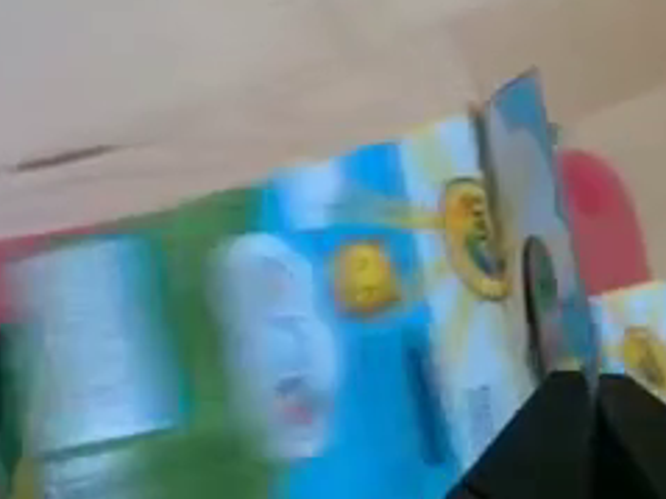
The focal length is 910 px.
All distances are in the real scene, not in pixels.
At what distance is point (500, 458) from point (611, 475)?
0.012 metres

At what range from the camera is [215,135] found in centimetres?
26.2

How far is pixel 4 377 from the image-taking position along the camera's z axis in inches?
9.09

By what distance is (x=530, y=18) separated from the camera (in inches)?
11.94

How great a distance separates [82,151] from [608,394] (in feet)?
0.607

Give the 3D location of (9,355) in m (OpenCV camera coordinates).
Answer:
(-0.075, 0.025, 0.231)

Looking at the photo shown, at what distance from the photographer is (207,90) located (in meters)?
0.263

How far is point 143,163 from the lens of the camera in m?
0.254

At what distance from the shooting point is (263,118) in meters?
0.267

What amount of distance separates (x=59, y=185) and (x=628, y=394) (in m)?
0.185

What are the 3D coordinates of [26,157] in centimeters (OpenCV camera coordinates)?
(-7.5, -2.3, 24.5)

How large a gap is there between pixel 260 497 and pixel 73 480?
1.68 inches

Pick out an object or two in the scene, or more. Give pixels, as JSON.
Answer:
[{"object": "boxes", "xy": [254, 372]}]

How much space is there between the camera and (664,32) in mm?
323

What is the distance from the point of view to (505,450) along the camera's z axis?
8.1cm
